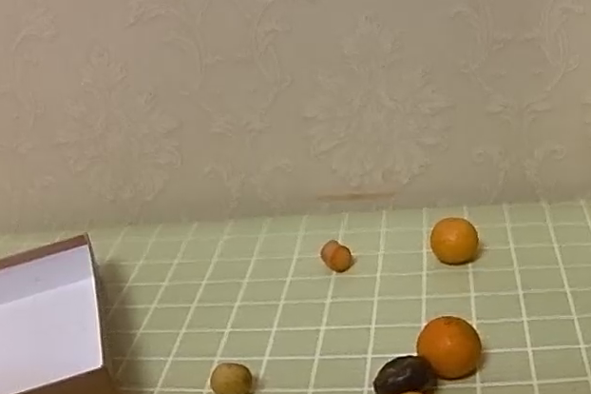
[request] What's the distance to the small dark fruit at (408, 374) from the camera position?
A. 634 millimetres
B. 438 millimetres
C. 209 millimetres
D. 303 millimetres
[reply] B
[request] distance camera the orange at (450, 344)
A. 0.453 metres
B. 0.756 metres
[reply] A
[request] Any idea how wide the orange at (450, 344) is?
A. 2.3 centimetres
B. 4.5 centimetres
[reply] B
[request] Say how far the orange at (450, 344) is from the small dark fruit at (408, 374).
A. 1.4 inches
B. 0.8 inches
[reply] A
